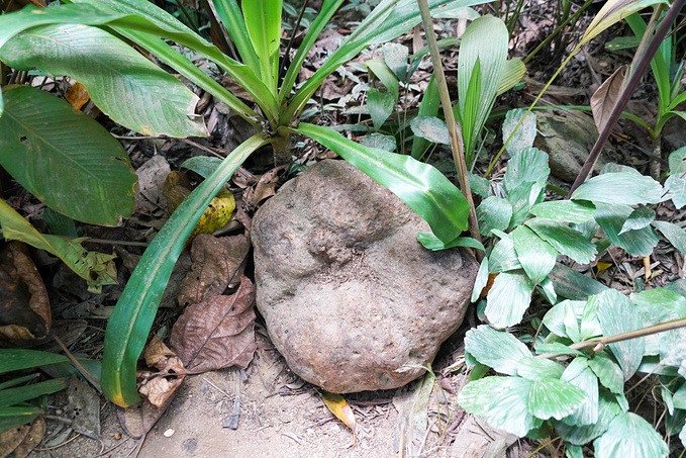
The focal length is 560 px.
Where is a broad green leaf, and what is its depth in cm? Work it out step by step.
Position in the image: (156, 282)
Edge pixels: (103, 391), (257, 134)
Size in pixels = √((257 - 103)² + (391 - 134)²) = 300 px
Actual size ≈ 46.4 cm
Distance from the camera = focal length · actual size / size in pixels = 560 · 46.4 / 300 = 86.6 cm
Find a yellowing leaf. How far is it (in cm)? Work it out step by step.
Position in the image: (339, 408)
Edge pixels: (324, 391), (354, 439)
Size in pixels = √((354 - 324)² + (439 - 391)²) = 57 px
Actual size ≈ 9.2 cm
Distance from the camera = focal length · actual size / size in pixels = 560 · 9.2 / 57 = 90.4 cm
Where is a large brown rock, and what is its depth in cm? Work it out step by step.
Position in the image: (353, 282)
Edge pixels: (284, 185), (421, 373)
Size in pixels = √((421 - 284)² + (373 - 185)²) = 233 px
Actual size ≈ 38.6 cm
Distance from the camera = focal length · actual size / size in pixels = 560 · 38.6 / 233 = 92.8 cm
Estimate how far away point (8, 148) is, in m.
0.832
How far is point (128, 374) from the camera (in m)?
0.856
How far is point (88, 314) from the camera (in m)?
0.991
